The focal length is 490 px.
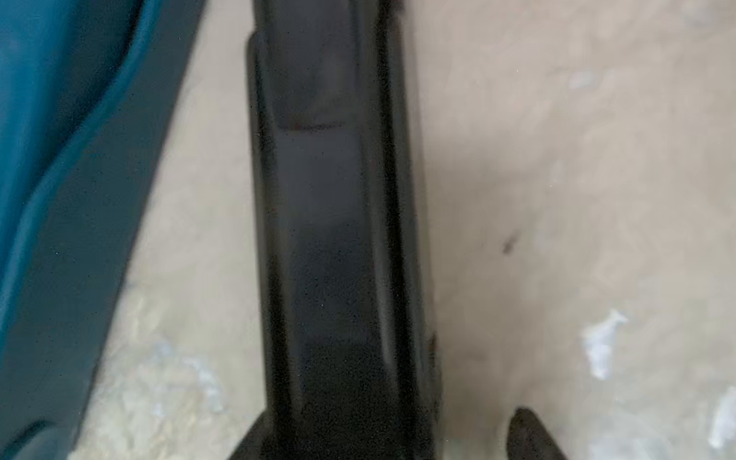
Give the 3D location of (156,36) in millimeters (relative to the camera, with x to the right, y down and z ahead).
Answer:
(-43, -37, 100)

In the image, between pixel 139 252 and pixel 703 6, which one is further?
pixel 139 252

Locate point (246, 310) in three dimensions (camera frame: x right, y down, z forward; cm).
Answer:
(-2.7, 1.6, 11.6)

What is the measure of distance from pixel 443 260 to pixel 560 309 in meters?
0.03

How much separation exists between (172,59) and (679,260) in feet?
0.37

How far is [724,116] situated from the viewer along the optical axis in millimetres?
93

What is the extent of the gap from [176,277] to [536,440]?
0.08 metres

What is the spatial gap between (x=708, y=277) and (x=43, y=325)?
0.432ft

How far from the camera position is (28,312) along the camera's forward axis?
0.317 ft

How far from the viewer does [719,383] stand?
3.85 inches

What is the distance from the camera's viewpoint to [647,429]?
0.332ft

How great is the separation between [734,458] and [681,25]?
82mm

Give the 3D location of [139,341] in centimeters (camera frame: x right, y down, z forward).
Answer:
(-5.3, 2.3, 12.2)

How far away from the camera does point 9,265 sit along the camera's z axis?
91mm

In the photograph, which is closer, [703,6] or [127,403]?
[703,6]

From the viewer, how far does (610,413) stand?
102 mm

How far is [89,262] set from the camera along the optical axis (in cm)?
10.6

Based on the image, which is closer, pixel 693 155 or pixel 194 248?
pixel 693 155

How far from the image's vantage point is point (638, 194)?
3.84 inches

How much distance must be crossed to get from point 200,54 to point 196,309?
5.5 centimetres

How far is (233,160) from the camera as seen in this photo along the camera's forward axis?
0.11 meters
